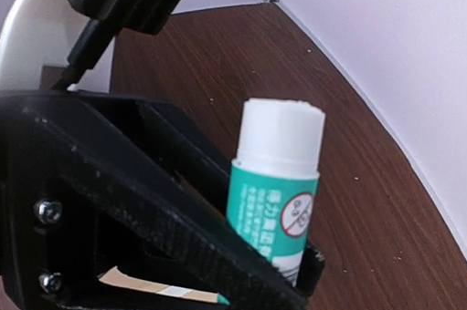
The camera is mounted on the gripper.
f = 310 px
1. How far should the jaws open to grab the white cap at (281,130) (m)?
0.017 m
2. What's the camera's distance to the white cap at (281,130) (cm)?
6.0 cm
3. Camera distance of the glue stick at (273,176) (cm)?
6.2 cm
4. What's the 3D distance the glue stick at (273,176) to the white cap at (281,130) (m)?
0.009 m
